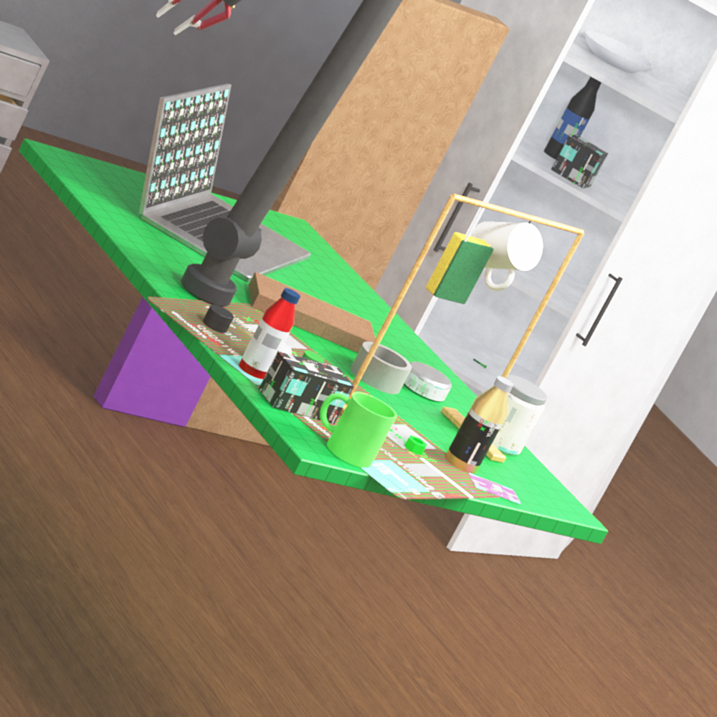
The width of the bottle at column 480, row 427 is 0.06 meters.
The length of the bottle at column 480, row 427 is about 0.17 meters.
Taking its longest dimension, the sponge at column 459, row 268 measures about 0.11 meters.
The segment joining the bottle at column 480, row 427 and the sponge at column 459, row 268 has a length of 0.26 meters.
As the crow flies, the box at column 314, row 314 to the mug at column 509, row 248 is 0.47 meters.
